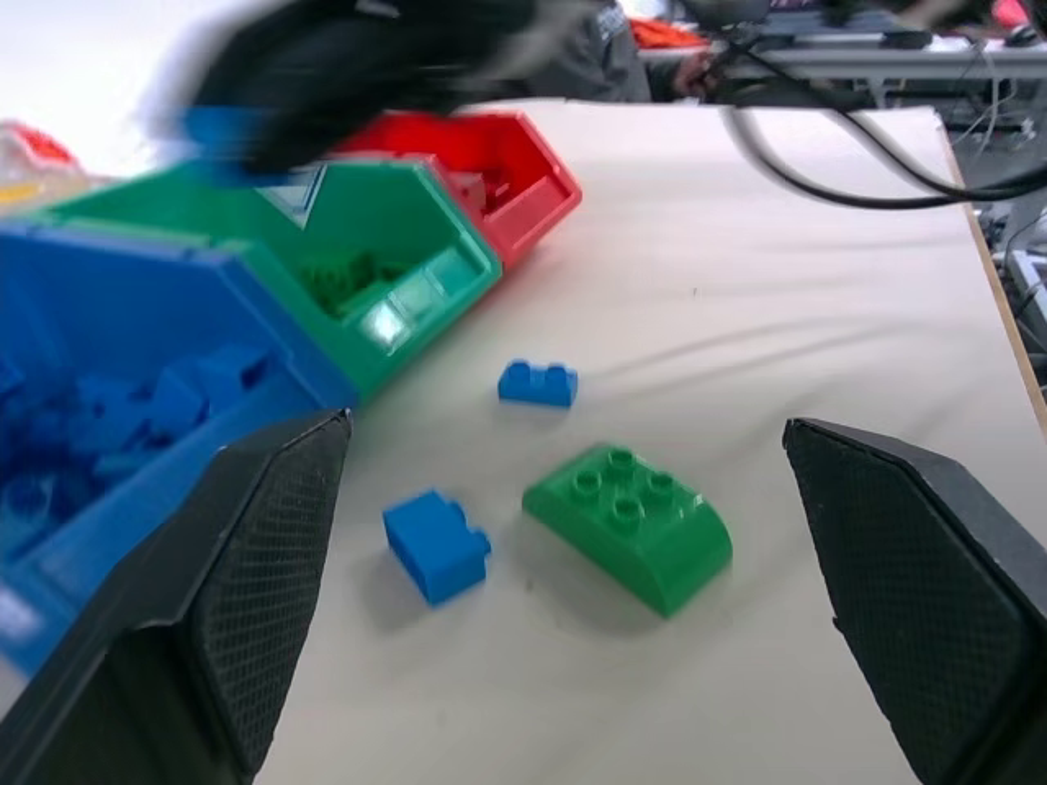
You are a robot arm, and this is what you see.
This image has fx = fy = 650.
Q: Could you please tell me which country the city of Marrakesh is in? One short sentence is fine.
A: Marrakesh is in Morocco.
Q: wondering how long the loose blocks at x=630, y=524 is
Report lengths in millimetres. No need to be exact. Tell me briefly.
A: 57 millimetres end to end.
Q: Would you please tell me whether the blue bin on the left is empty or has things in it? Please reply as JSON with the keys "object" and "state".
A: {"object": "blue bin", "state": "has things in it"}
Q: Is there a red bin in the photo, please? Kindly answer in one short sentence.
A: Yes, there is a red bin towards the back.
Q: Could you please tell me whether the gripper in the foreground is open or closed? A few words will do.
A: It is open.
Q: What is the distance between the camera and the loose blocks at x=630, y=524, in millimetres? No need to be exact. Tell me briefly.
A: It's 181 millimetres away.
